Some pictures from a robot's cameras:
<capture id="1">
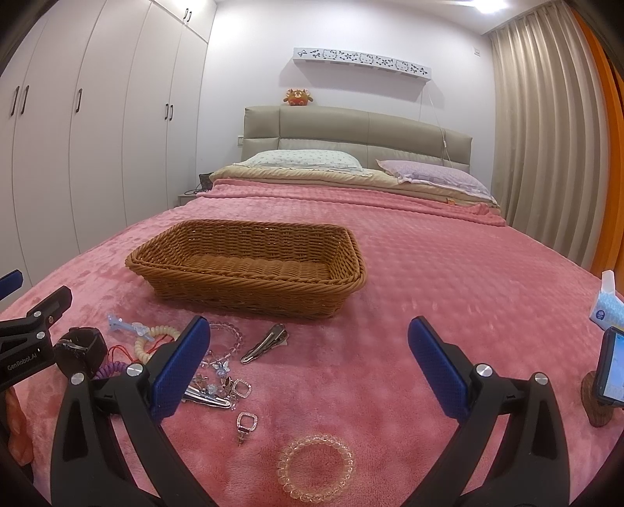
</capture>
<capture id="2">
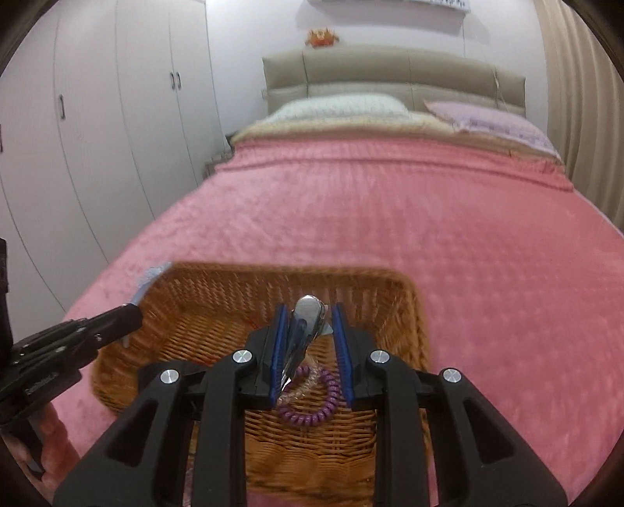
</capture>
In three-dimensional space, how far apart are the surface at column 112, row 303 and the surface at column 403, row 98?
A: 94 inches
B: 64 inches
B
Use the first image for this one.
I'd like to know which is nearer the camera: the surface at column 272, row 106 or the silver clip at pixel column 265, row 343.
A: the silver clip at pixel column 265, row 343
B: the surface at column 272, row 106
A
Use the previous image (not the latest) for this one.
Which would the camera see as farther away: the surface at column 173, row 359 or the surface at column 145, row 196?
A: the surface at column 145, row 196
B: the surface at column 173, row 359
A
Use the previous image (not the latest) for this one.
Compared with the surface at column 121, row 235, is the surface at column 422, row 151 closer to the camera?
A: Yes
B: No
B
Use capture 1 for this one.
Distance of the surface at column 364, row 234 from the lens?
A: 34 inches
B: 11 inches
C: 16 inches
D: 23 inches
D
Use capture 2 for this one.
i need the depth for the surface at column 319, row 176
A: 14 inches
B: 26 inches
B
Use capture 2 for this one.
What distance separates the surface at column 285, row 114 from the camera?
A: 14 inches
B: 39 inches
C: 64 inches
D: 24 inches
B
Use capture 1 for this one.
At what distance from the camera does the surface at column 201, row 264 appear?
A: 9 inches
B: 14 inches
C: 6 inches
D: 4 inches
B
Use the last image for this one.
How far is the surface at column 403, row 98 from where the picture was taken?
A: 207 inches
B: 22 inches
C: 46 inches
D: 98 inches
C
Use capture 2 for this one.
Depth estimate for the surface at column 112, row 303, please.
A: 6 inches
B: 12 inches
B
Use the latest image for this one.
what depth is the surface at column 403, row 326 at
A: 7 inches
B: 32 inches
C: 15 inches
A
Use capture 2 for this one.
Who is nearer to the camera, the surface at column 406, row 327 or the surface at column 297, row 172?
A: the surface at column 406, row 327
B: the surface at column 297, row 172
A
